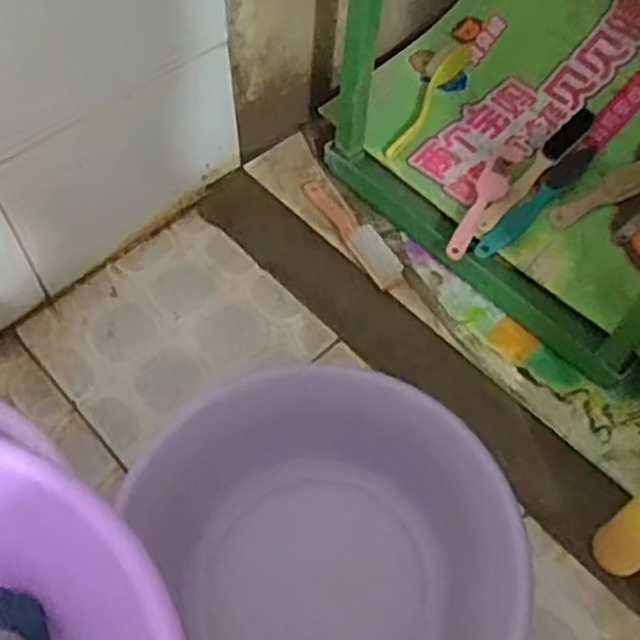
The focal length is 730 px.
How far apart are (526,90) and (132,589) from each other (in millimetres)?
856

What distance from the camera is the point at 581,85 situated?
1.008m

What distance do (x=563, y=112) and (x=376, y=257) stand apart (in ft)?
1.136

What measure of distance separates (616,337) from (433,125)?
14.88 inches

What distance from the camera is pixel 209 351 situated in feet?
2.926

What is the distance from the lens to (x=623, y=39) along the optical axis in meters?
0.988

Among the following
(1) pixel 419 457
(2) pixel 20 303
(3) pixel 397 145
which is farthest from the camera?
(3) pixel 397 145

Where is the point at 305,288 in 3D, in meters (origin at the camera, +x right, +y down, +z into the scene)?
(-0.019, -0.041, 0.948)

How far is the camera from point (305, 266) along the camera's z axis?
3.130 feet

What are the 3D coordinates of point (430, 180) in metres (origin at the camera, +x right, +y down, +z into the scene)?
(0.147, -0.186, 0.960)

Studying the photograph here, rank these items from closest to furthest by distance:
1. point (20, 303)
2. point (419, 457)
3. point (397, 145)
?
1. point (419, 457)
2. point (20, 303)
3. point (397, 145)

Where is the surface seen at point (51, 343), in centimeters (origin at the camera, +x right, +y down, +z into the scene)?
(-33.3, 2.9, 90.4)

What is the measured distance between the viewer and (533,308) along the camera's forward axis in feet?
2.912

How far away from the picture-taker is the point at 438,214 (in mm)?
938

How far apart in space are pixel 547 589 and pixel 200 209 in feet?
2.137

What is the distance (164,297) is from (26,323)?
17.4cm

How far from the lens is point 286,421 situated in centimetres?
73.7

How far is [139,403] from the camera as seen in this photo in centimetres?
86.9

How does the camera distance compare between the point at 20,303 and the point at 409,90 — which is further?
the point at 409,90

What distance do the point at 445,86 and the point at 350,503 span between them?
0.627 meters

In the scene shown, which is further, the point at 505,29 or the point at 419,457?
the point at 505,29

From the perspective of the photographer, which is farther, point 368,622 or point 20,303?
point 20,303

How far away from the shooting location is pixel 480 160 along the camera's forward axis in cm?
97.0
